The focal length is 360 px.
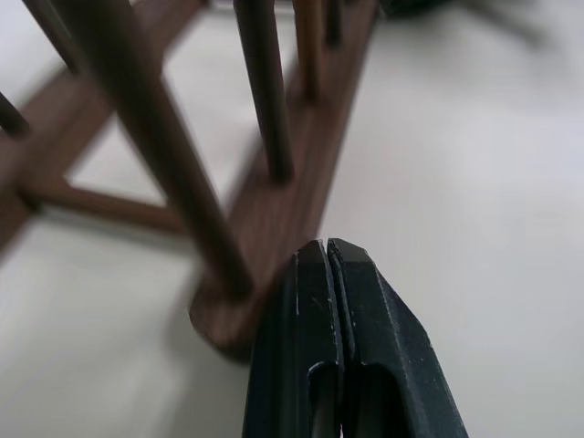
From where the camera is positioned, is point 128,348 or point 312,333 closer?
point 312,333

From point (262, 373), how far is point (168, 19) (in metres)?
0.202

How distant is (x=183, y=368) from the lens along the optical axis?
94 millimetres

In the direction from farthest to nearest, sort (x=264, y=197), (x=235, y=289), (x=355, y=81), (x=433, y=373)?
1. (x=355, y=81)
2. (x=264, y=197)
3. (x=235, y=289)
4. (x=433, y=373)

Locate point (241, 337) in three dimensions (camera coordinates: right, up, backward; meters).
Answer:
(-0.012, -0.029, -0.090)

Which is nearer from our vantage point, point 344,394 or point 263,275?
point 344,394

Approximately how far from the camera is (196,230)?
7.3cm

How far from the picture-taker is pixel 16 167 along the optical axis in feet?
0.440

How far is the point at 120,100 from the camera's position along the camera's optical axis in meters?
0.055

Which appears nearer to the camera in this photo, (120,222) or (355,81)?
(120,222)

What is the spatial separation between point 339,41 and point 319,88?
3.6 cm

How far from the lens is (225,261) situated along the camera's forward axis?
0.081 m

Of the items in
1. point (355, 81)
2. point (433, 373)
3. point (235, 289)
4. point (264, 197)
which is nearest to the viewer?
point (433, 373)

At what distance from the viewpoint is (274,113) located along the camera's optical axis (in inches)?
3.87

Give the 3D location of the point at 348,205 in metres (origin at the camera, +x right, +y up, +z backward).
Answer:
(0.019, 0.005, -0.123)

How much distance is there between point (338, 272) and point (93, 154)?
0.120 meters

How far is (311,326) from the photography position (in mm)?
62

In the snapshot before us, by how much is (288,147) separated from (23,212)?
0.099 meters

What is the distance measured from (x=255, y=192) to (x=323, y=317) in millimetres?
58

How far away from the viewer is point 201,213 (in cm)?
7.0

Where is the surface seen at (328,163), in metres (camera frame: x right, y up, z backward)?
(0.013, 0.019, -0.122)

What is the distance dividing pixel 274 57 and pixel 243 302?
0.061m

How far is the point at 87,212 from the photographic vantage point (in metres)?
0.124
